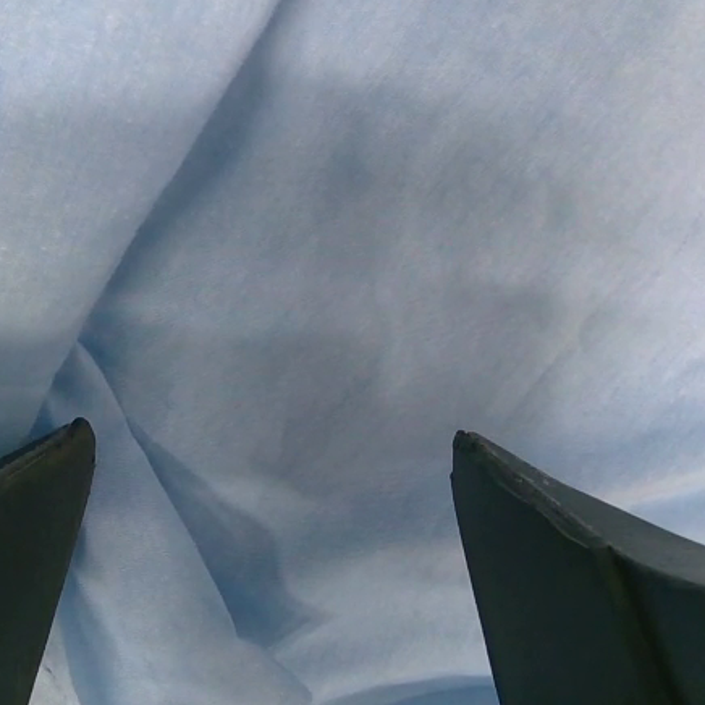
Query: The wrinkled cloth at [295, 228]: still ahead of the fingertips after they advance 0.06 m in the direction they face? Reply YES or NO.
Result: NO.
